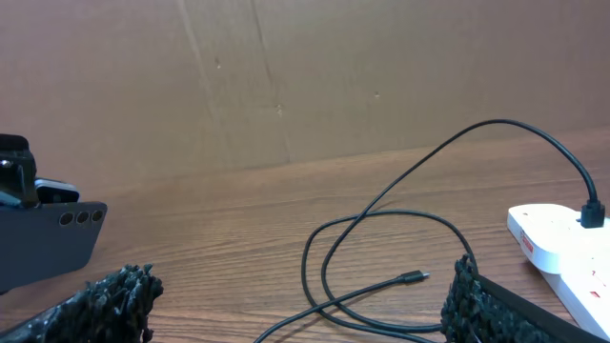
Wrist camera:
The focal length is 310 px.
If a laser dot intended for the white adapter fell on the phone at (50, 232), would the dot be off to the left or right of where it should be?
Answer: left
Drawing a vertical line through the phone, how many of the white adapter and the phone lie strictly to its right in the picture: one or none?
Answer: one
